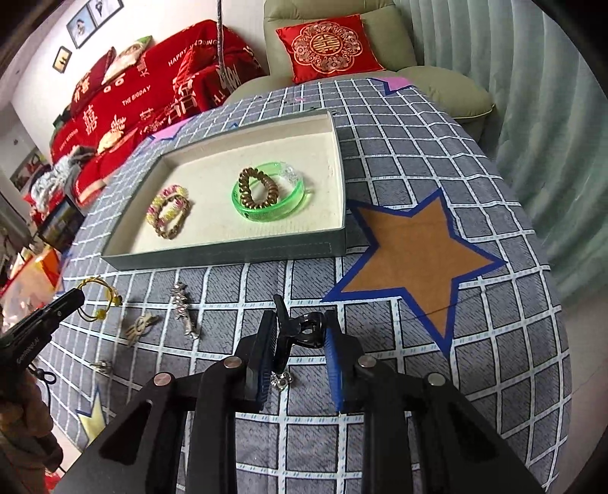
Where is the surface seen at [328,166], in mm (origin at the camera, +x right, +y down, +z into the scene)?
(35, -107, 252)

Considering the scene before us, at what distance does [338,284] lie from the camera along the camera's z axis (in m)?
0.176

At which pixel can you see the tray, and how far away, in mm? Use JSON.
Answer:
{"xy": [227, 255], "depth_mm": 194}

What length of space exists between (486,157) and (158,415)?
384 millimetres

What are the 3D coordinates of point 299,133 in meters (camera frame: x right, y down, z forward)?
(0.002, -0.179, 0.299)

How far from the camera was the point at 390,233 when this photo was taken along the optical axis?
190 mm

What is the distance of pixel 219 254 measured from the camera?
0.633ft

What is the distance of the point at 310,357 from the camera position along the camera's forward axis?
5.97 inches

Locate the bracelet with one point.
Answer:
(99,298)

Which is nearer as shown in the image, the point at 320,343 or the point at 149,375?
the point at 320,343

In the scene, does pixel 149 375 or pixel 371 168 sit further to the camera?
pixel 371 168

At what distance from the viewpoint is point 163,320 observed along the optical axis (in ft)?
0.632

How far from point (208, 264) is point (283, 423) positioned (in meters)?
0.152

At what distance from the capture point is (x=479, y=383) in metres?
0.110

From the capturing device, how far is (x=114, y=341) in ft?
0.629

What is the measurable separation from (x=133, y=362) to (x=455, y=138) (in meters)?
0.481

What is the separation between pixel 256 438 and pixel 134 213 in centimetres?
32.2

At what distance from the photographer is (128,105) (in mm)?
1140

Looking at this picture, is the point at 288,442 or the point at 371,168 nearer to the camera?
the point at 288,442
